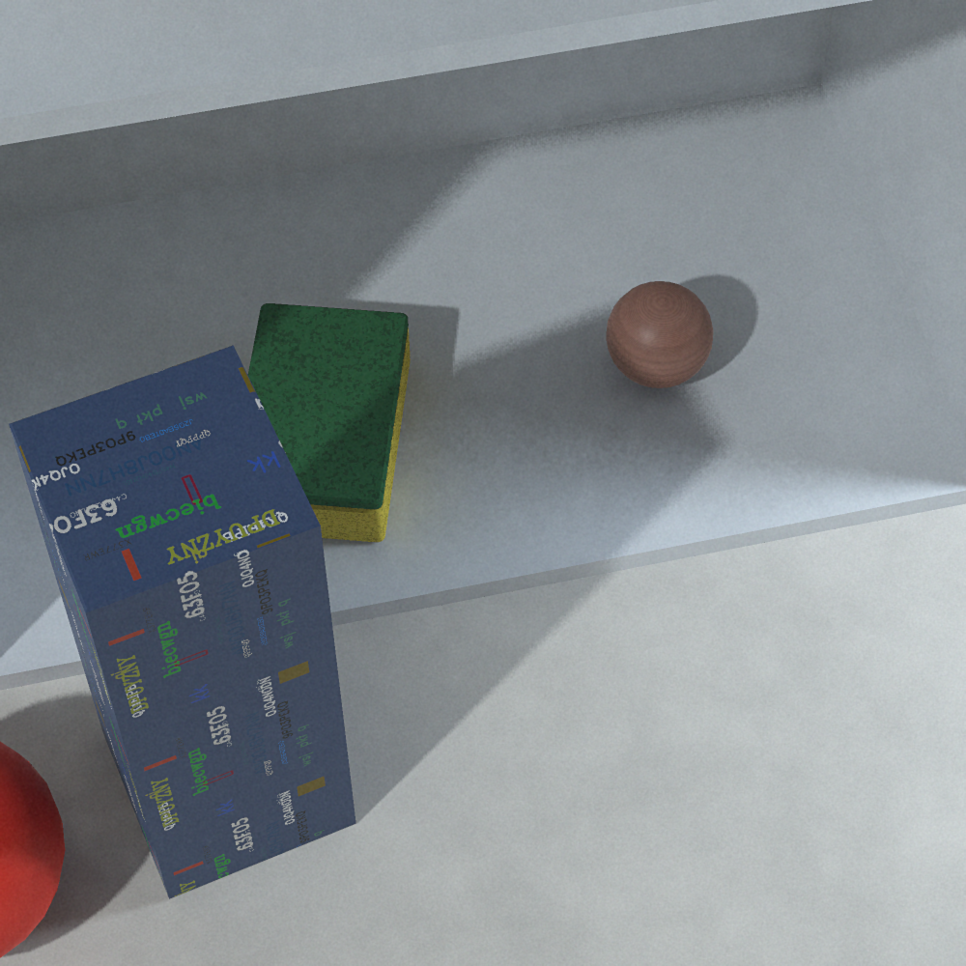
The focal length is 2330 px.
I want to know how far the box at (196, 613) is from the sponge at (336, 407).

The sponge at (336, 407) lies at a distance from the box at (196, 613) of about 22.5 cm.

From where this photo was taken, how far away is the box at (196, 613)?

The depth at the box at (196, 613) is 68.9 cm.

Find out if the ball at (659, 334) is farther than 60 cm from the camera
(Y/N)

Y.

Could you estimate how far the sponge at (336, 407) is from the camera?

Seen from the camera, the sponge at (336, 407) lies at a depth of 90.2 cm.

How long would a straight line from the ball at (659, 334) to point (163, 229) be?

Between the ball at (659, 334) and point (163, 229), the distance is 22.6 cm.

From this vantage point, how far off is point (920, 222)?

Seen from the camera, point (920, 222) lies at a depth of 93.6 cm.

